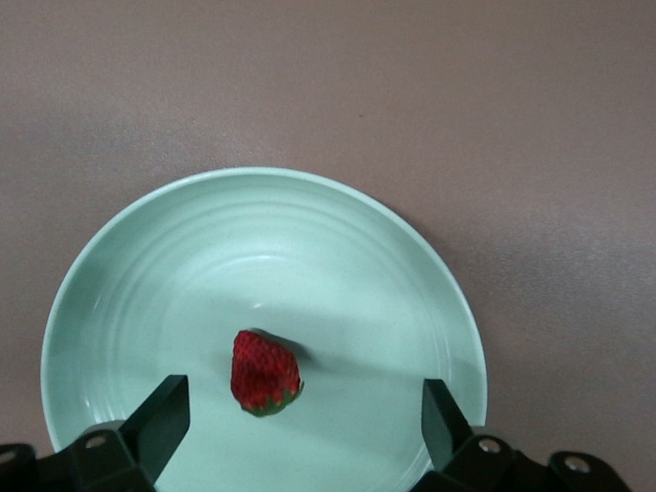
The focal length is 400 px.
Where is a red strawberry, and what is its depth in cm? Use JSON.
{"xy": [264, 383], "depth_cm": 17.2}
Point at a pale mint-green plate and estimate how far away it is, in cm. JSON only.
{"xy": [288, 253], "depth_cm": 18.8}
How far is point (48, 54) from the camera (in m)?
0.190
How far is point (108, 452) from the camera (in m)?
0.101
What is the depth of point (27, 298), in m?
0.204
